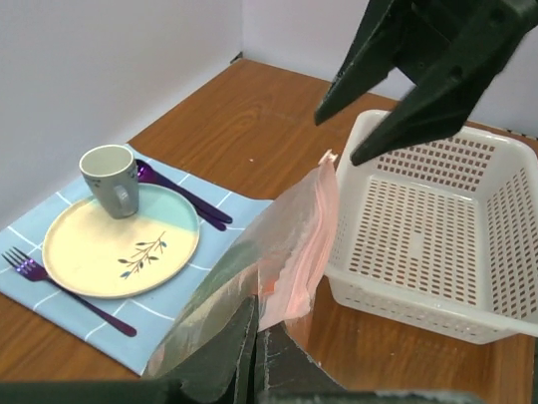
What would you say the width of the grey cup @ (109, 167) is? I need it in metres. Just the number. 0.063
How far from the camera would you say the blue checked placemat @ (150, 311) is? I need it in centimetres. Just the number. 47.2
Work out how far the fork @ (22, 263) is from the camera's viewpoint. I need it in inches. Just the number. 19.8
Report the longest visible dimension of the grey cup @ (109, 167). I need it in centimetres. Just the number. 10.2
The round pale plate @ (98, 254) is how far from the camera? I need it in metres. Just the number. 0.517
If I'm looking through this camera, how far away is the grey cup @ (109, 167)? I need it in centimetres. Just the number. 52.5
